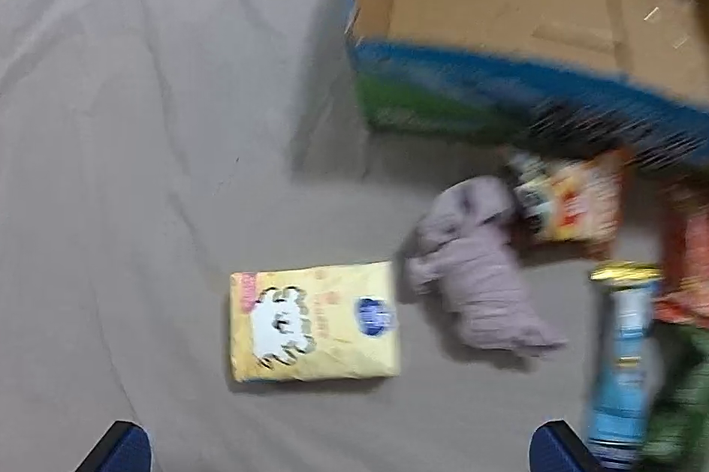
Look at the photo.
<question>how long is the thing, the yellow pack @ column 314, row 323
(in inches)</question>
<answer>3.9 in</answer>
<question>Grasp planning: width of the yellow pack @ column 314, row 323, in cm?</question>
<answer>6.6 cm</answer>
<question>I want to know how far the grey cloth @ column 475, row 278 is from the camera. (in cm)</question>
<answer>25.9 cm</answer>
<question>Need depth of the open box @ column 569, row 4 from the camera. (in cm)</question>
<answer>29.6 cm</answer>
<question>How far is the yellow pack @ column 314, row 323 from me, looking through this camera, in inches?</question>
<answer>10.4 in</answer>
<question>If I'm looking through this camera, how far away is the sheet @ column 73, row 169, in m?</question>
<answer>0.332 m</answer>
